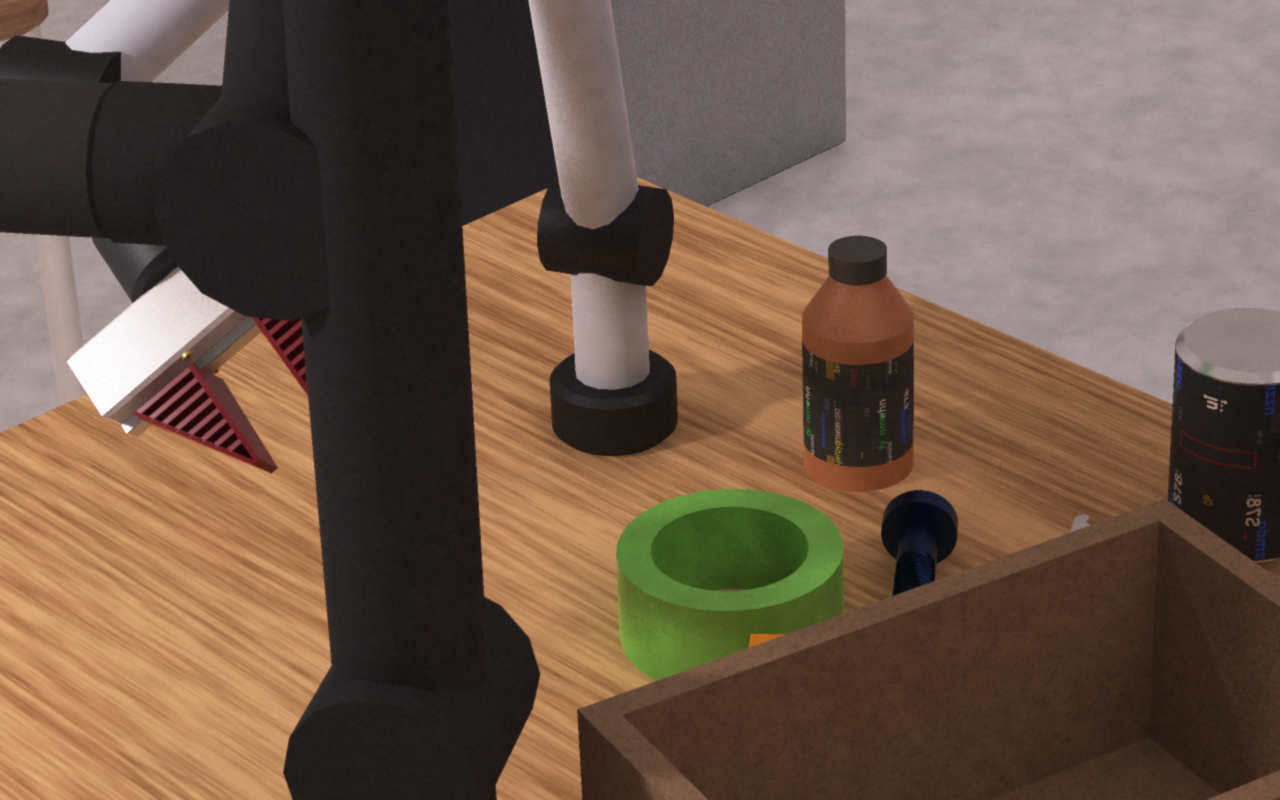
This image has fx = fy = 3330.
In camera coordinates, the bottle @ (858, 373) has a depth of 1.70m.
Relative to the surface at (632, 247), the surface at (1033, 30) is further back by 2.06m.
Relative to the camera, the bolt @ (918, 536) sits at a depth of 1.64m.
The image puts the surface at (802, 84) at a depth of 3.44m.
